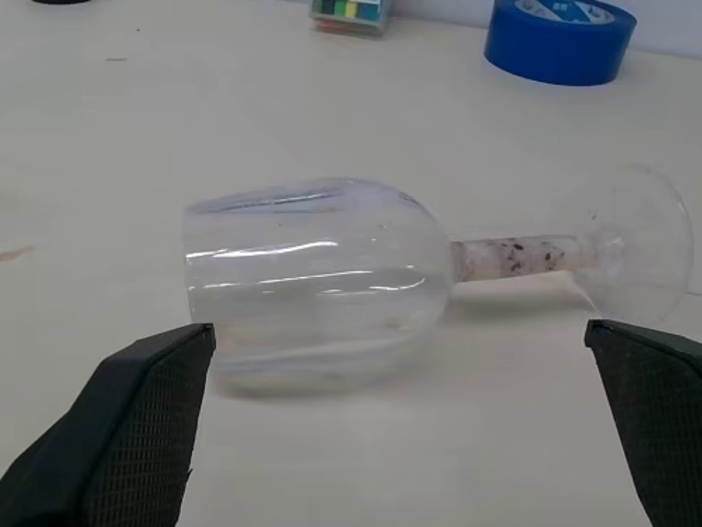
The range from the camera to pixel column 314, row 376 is 0.20m.
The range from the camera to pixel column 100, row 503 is 0.06m.
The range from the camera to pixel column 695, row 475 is 0.07m.
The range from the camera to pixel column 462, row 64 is 0.52m.
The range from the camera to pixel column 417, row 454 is 0.18m.
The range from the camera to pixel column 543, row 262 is 0.22m.
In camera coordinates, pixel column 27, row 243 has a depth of 0.27m.
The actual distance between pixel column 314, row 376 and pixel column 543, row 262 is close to 0.10m.
